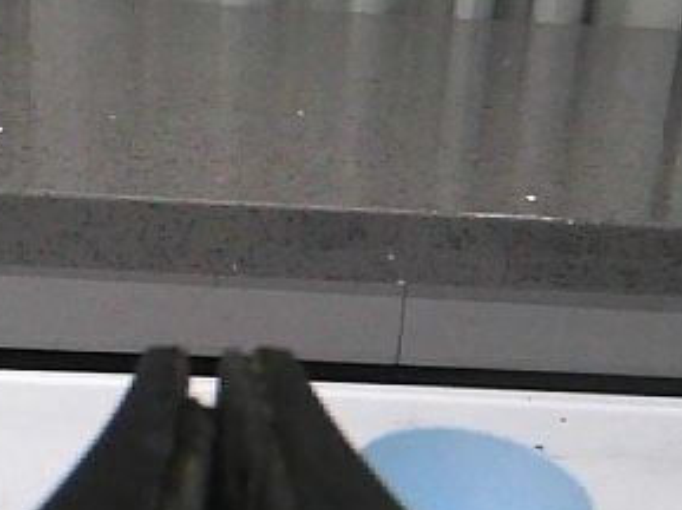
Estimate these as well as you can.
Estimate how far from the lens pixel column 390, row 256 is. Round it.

59 cm

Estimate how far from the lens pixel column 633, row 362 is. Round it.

64 cm

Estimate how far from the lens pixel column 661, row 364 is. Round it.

64 cm

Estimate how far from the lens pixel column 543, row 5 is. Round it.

110 cm

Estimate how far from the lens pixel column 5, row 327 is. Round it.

59 cm

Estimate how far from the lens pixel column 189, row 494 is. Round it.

9 cm

